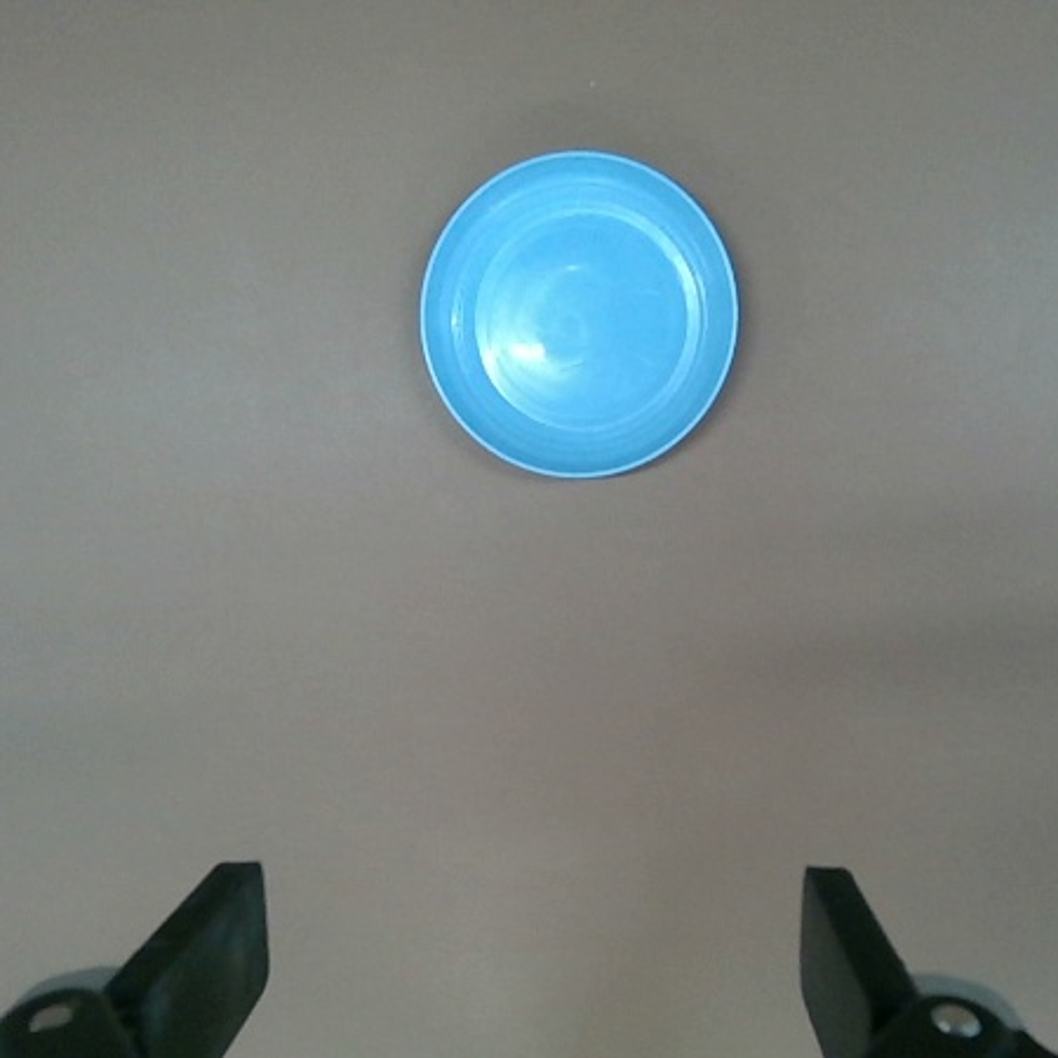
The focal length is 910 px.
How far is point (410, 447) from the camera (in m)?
0.612
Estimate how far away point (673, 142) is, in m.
0.576
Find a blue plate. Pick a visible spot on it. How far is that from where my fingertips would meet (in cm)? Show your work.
Where the fingertips would meet: pixel (533, 919), depth ≈ 16.4 cm
Blue plate: pixel (579, 306), depth ≈ 58.8 cm
Forward = object depth - fingertip depth = 58.8 - 16.4 = 42.4 cm
Right of the fingertips ≈ 0.3 cm
Down from the fingertips ≈ -23.5 cm
Total distance = sqrt(forward^2 + right^2 + down^2) = sqrt(42.4^2 + 0.3^2 + (-23.5)^2) = 48.5 cm
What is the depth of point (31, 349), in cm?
61.3
